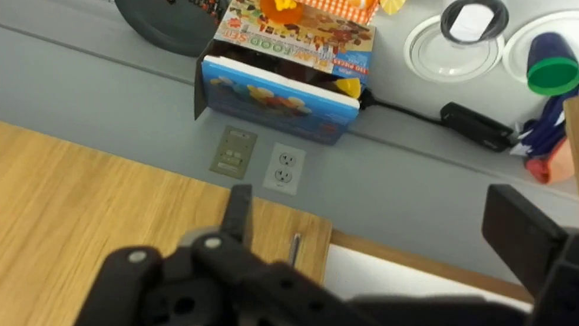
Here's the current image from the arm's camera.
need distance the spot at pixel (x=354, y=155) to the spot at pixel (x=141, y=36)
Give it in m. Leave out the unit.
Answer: 0.543
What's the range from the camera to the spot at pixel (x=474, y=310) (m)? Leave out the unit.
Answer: 0.094
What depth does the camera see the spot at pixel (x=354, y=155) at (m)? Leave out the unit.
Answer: 0.947
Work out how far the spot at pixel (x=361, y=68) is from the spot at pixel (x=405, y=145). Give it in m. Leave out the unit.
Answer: 0.269
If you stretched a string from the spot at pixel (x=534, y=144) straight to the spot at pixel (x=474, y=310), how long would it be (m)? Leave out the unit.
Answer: 0.976
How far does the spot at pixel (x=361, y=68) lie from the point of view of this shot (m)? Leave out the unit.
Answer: 0.775
